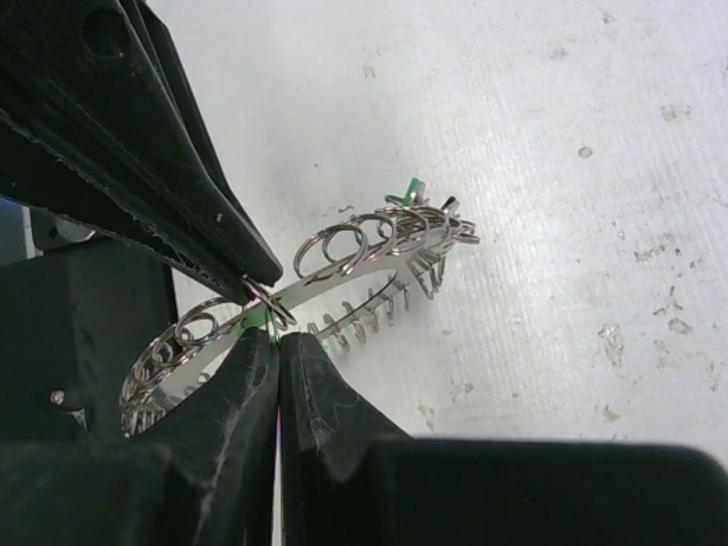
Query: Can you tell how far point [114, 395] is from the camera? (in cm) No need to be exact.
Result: 34 cm.
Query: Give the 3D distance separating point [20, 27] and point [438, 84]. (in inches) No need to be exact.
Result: 11 in.
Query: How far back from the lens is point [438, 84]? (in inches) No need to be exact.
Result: 14 in.
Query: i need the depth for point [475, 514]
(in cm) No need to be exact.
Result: 3 cm.
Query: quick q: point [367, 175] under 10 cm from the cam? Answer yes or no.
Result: No.
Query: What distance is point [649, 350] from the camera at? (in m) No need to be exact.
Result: 0.32 m.
